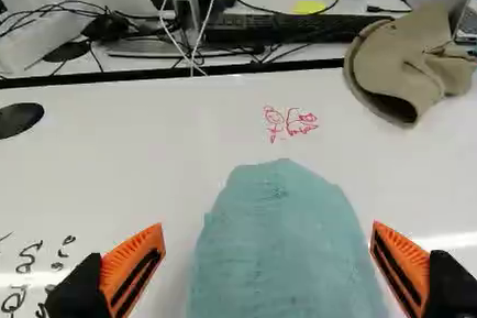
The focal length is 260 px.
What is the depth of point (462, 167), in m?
0.32
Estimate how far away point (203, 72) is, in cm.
48.3
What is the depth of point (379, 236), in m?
0.17
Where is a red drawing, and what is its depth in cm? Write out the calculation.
Pixel: (299, 122)
Endpoints: (268, 124), (313, 114)
Size in the image = sqrt((313 - 268)^2 + (124 - 114)^2) = 46 px
True size ≈ 7.1 cm
Distance from the camera = focal length * true size / size in the image = 260 * 7.1 / 46 = 40.1 cm
